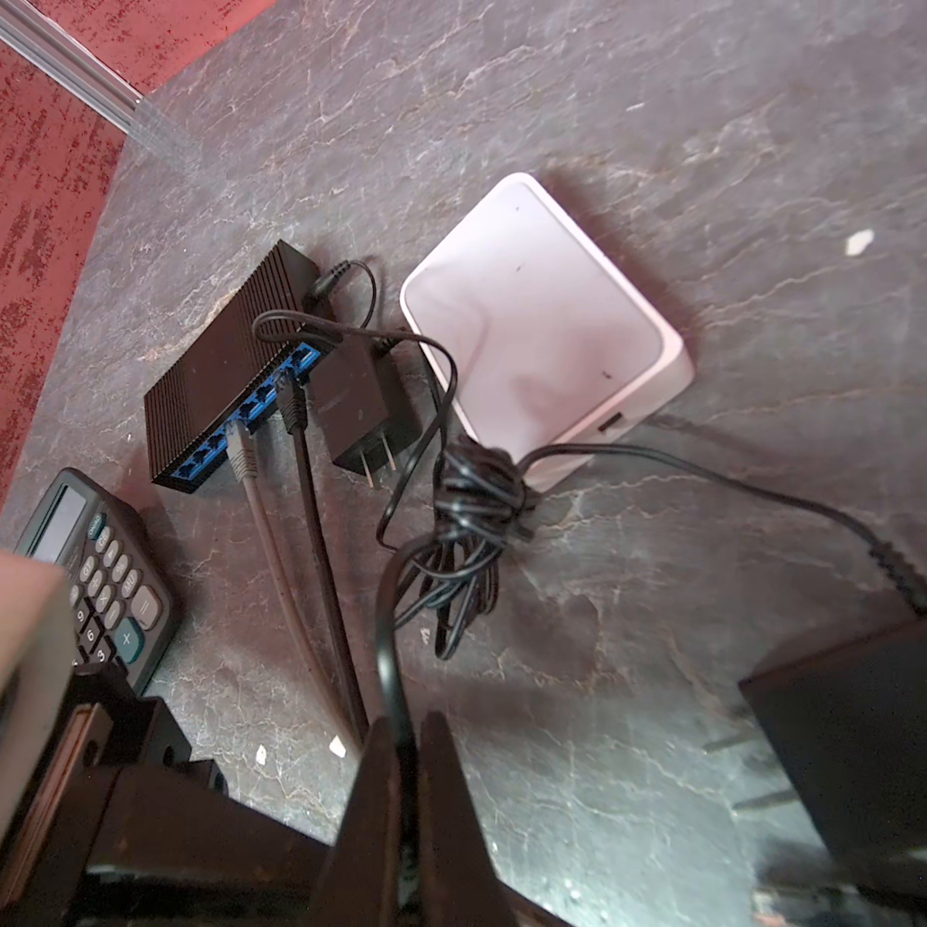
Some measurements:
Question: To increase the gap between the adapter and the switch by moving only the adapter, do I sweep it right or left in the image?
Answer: right

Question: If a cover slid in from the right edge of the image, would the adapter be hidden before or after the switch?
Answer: before

